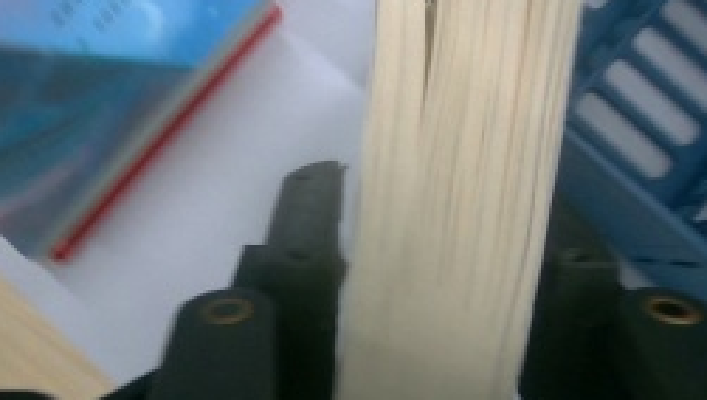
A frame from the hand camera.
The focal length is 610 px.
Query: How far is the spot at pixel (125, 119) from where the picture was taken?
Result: 28 cm from the camera.
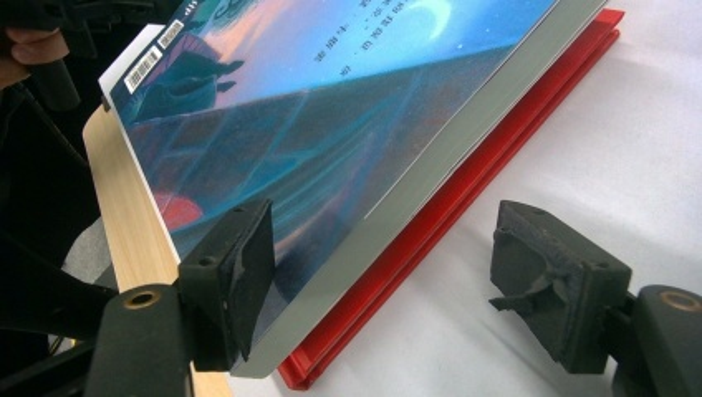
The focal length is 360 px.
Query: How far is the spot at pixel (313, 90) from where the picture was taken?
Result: 12 cm from the camera.
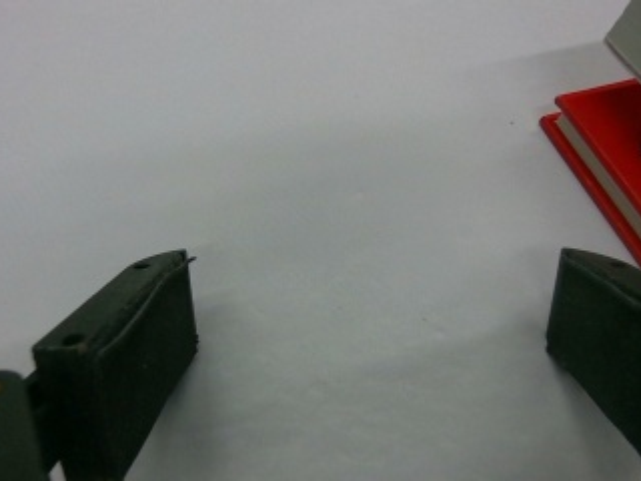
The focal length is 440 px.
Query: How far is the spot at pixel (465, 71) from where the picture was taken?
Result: 14 cm from the camera.
